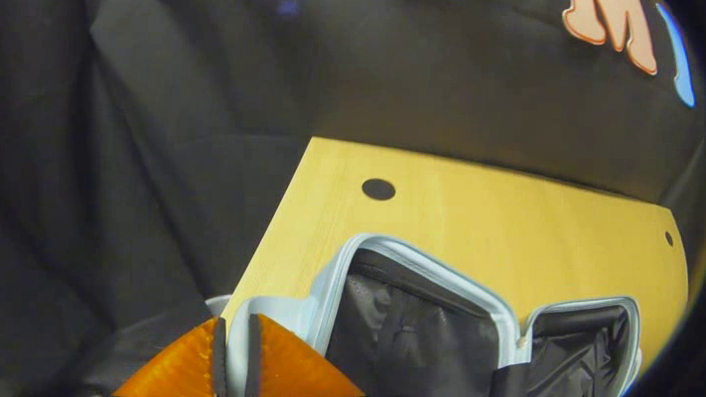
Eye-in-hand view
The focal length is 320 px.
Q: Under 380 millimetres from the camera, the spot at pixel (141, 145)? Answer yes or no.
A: no
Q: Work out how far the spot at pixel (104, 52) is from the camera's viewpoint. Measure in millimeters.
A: 374 millimetres
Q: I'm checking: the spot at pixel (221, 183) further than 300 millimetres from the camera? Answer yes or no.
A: yes
